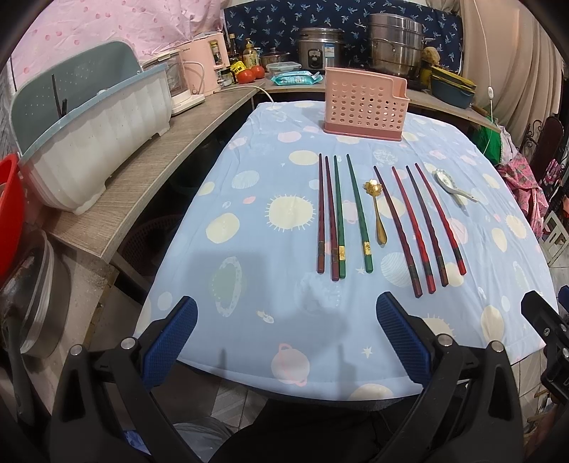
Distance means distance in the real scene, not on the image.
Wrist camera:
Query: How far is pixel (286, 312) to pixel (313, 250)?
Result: about 8.0 cm
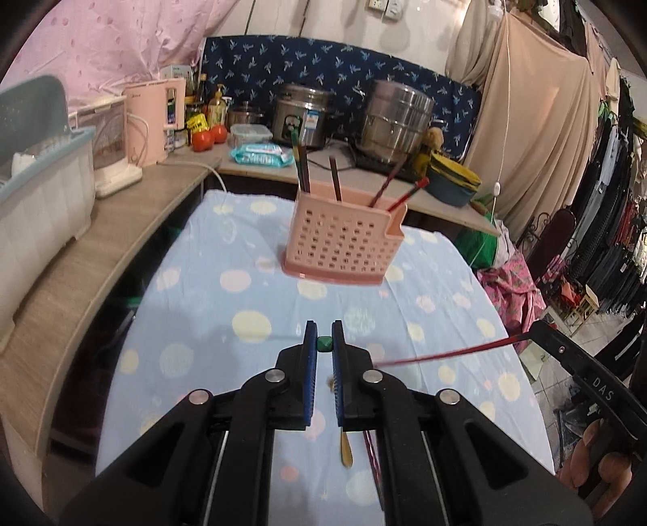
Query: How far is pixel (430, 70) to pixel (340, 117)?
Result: about 54.7 cm
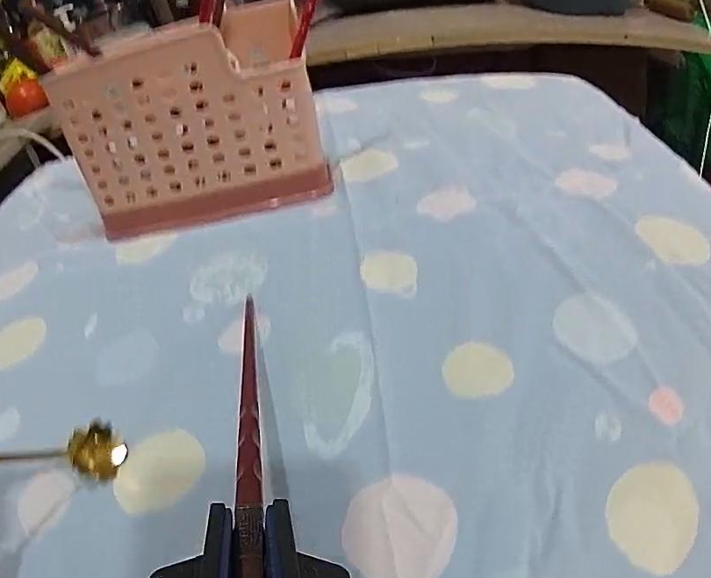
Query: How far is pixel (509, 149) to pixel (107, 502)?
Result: about 38.0 cm
